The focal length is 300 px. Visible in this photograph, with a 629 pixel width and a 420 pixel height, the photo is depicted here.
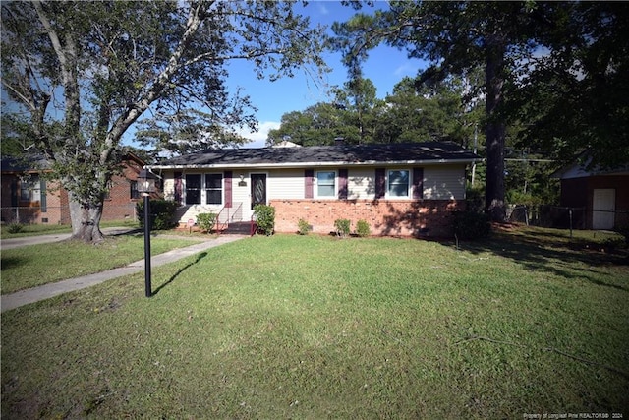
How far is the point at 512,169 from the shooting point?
30219mm

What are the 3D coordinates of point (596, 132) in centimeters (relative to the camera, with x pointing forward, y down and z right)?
(597, -156, 565)

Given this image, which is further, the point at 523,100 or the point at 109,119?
the point at 109,119

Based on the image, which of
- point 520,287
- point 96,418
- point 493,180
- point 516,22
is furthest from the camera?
point 493,180

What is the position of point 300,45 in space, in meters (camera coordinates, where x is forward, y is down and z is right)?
(10.76, -5.94, -0.52)

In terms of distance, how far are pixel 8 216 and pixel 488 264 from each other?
78.9ft

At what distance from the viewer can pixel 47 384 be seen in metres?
2.66

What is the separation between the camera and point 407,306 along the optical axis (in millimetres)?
4266

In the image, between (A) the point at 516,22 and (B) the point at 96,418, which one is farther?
(A) the point at 516,22

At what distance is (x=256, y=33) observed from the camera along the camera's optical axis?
1121cm

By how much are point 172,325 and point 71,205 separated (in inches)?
353

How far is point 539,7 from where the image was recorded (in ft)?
22.8

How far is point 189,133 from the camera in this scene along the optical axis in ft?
38.9

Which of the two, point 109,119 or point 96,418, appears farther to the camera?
point 109,119

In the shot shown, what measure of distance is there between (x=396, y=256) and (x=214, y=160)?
10.1 metres

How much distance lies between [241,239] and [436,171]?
8.03 metres

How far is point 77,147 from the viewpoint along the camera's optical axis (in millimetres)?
9070

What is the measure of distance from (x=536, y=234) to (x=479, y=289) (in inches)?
352

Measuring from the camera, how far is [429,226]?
1109 centimetres

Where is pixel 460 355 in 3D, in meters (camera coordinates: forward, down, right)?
(3.03, 1.48, 1.49)

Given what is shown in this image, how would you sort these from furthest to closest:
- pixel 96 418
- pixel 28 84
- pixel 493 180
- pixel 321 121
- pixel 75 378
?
1. pixel 321 121
2. pixel 493 180
3. pixel 28 84
4. pixel 75 378
5. pixel 96 418

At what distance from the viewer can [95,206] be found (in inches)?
392

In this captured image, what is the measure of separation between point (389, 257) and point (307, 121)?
4422cm
